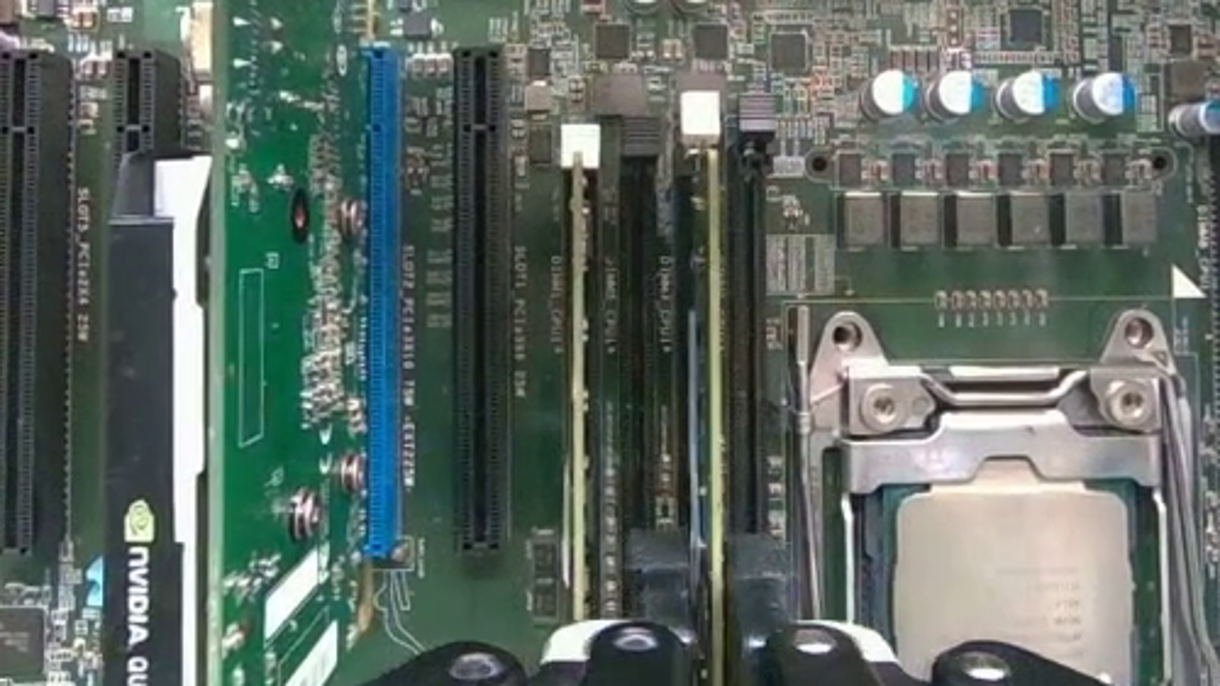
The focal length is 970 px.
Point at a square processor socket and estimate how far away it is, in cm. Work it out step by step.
Position in the image: (1018, 557)
Opposite edges: (894, 563), (1133, 575)
Span in pixels = sqrt((1133 - 894)^2 + (575 - 563)^2) = 239 px
Actual span ≈ 4.4 cm
Depth = focal length * actual span / span in pixels = 970 * 4.4 / 239 = 17.9 cm
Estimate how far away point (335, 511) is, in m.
0.149
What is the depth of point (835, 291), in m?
0.181
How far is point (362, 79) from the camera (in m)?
0.167
